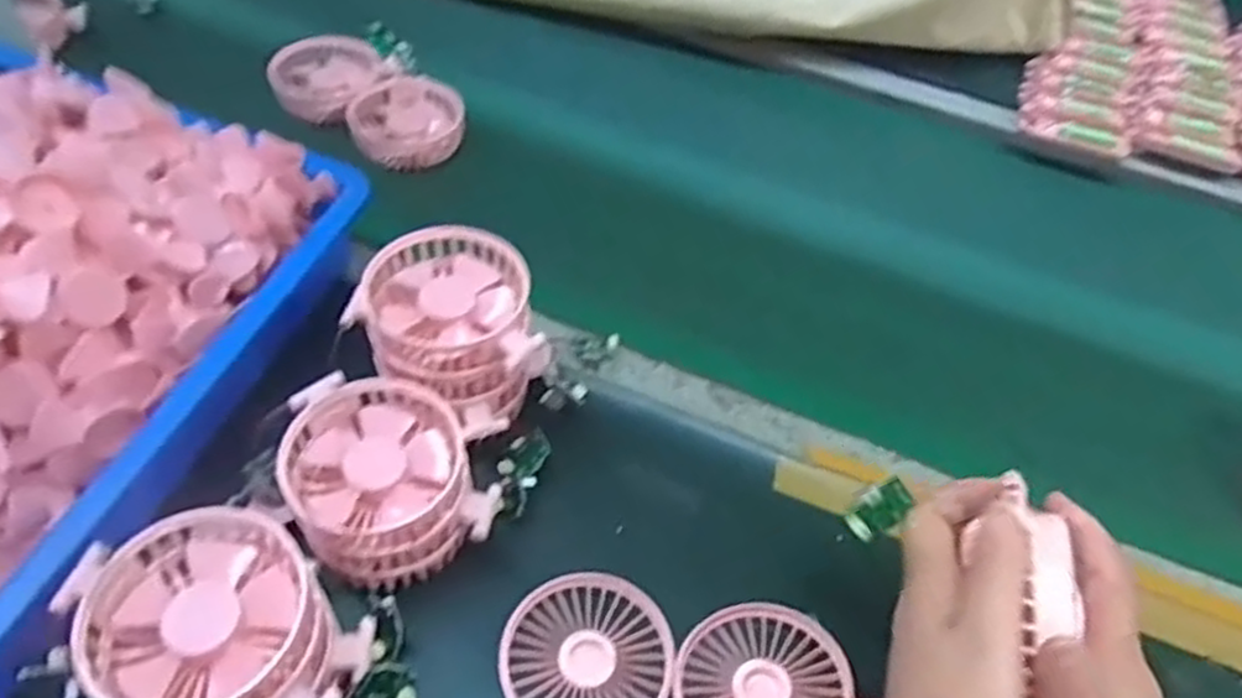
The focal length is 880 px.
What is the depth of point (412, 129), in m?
0.720
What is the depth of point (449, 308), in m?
0.487
